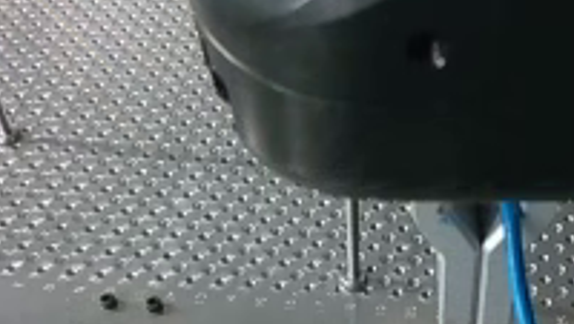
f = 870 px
Tell me which of pixel 302,319 and pixel 15,81 sits nearer to the lens.

pixel 302,319

Tell me which of pixel 47,162 and pixel 41,305 sits nearer to the lens.

pixel 41,305

Tell me which of pixel 78,144 and pixel 552,282 sits nearer to the lens.

pixel 552,282

Find the depth of pixel 279,302. (in centimeters)

roughly 57.9 cm

how far apart pixel 41,305 and pixel 47,162
(in centimeters)

roughly 14.0 cm

What distance is there between pixel 15,81 and pixel 302,319 (centimeters)?

roughly 35.1 cm

